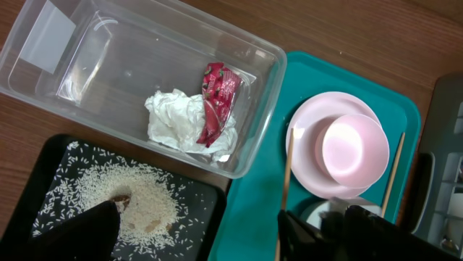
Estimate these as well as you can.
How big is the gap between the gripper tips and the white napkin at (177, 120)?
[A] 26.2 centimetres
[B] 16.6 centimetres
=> [A] 26.2 centimetres
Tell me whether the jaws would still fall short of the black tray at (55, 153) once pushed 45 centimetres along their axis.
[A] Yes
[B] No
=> [B] No
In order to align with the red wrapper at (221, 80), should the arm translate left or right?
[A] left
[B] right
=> [A] left
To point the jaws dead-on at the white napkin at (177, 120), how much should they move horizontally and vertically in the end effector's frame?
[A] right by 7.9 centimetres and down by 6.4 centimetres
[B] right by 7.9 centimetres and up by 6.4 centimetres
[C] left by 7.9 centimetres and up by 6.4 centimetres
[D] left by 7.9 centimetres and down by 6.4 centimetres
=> [D] left by 7.9 centimetres and down by 6.4 centimetres
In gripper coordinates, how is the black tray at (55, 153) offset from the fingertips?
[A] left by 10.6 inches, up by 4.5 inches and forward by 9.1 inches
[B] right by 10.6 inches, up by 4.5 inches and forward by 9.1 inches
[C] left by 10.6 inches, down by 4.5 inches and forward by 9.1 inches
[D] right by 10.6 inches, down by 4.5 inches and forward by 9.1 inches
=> [C] left by 10.6 inches, down by 4.5 inches and forward by 9.1 inches
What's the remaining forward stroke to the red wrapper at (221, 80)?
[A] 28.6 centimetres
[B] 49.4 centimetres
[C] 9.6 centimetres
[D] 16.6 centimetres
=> [A] 28.6 centimetres
